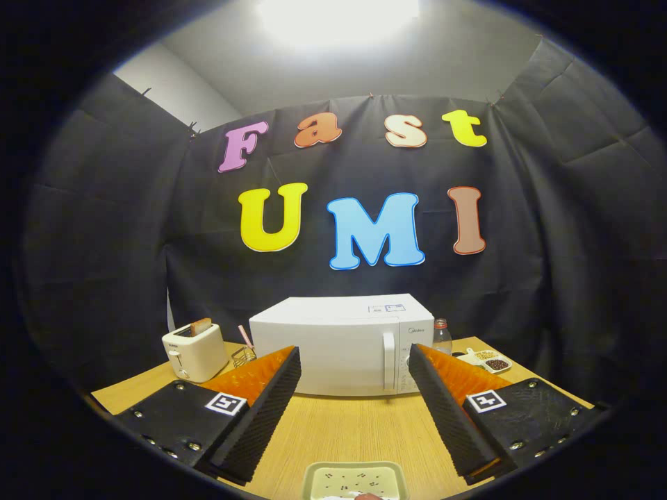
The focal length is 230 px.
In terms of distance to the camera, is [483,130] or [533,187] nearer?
[533,187]

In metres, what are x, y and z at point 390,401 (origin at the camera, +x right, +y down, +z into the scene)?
(0.118, 0.396, 0.395)

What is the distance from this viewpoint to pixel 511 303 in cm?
66.2

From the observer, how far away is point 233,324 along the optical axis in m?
0.90

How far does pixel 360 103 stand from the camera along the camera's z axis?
91.9cm

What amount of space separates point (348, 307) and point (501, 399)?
19.88 inches

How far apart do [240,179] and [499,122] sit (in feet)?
4.33

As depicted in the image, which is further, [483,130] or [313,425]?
[483,130]

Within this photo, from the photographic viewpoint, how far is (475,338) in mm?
651

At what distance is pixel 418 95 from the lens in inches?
33.81

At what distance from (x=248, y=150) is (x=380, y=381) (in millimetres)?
1222

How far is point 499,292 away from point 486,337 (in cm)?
21.3

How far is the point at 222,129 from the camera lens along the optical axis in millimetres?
1060

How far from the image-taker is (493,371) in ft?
1.31

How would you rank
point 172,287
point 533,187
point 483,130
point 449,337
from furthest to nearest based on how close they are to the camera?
point 172,287 → point 483,130 → point 533,187 → point 449,337

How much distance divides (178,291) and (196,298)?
13.2cm

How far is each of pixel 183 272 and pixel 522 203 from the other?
5.123 feet

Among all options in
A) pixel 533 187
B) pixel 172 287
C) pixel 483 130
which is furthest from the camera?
pixel 172 287

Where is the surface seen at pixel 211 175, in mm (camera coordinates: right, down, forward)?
(-650, -451, 1018)

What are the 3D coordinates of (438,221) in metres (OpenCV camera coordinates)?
(0.388, -0.125, 0.783)

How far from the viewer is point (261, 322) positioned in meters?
0.46

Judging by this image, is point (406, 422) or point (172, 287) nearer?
point (406, 422)

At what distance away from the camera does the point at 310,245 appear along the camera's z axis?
2.903 feet
